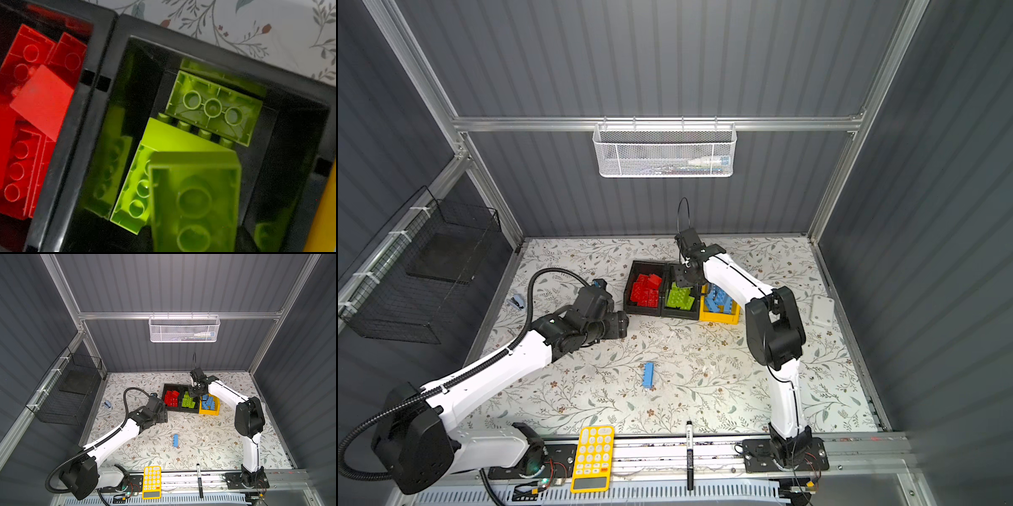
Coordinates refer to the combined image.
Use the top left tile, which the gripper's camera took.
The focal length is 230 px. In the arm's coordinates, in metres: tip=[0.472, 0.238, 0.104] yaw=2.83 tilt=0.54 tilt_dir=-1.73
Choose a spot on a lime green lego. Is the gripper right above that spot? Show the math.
Lime green lego: at (194, 192)
Where the gripper would land: (198, 239)
Gap right in the image ≈ 0.000 m
Gap up in the image ≈ 0.023 m
Image right, in the arm's axes = (cos(yaw), sin(yaw)) = (cos(2.83), sin(2.83)) = (-0.952, 0.307)
Image up, in the arm's axes = (-sin(yaw), cos(yaw)) = (-0.307, -0.952)
Move = gap right × image right + gap up × image up = 0.000 × (-0.952, 0.307) + 0.023 × (-0.307, -0.952) = (-0.007, -0.022) m
Goal = tip + move = (0.472, 0.238) + (-0.007, -0.022) = (0.465, 0.216) m
Distance to move = √((-0.007)² + (-0.022)²) = 0.023 m
Lined up (within 0.02 m)? 0.023 ≥ 0.02, so no
